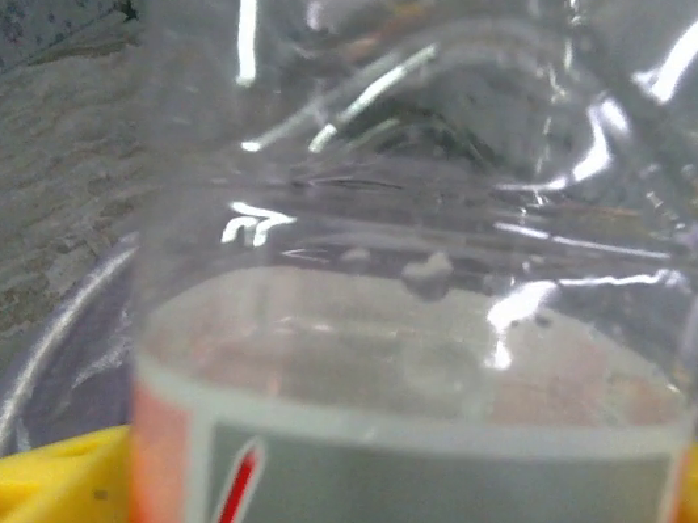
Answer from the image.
Of the surface at column 34, row 412 and the surface at column 91, row 249, the one with the larger depth is the surface at column 91, row 249.
Between the surface at column 110, row 521 and the surface at column 24, row 248, the object deeper in the scene is the surface at column 24, row 248.
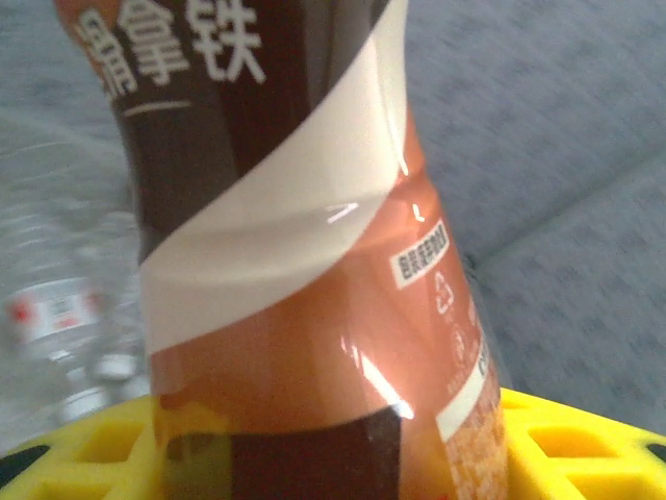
Of the surface at column 167, row 180 and the surface at column 552, row 95, the one with the larger depth is the surface at column 552, row 95.
Between the surface at column 588, row 330 and the surface at column 58, row 263, the object deeper in the scene is the surface at column 588, row 330.
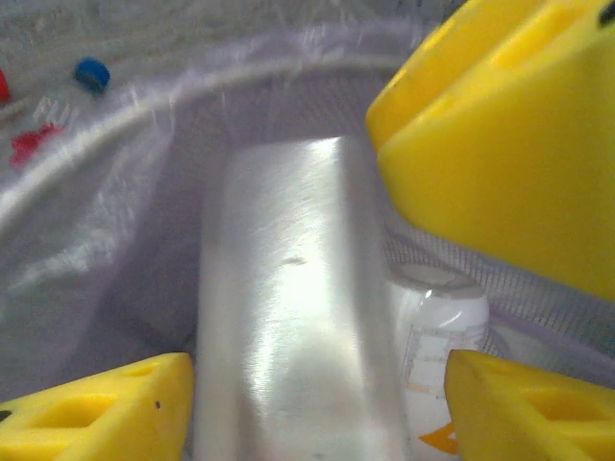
Of the surface at column 436, row 229 and the surface at column 138, row 100, the one with the larger depth is the surface at column 138, row 100.
Between the surface at column 409, row 275 and the surface at column 492, row 94, the object deeper in the scene is the surface at column 409, row 275.
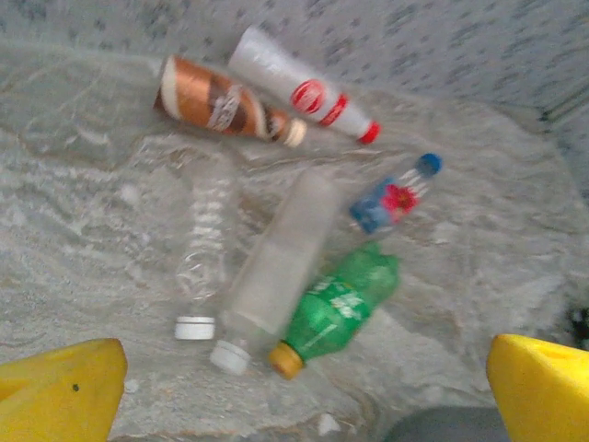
Of the surface at column 149, row 100 and the surface at column 439, row 31, the one with the larger depth is the surface at column 439, row 31.
Between the surface at column 219, row 354 and the surface at column 301, row 387, the object deeper in the scene is the surface at column 301, row 387.
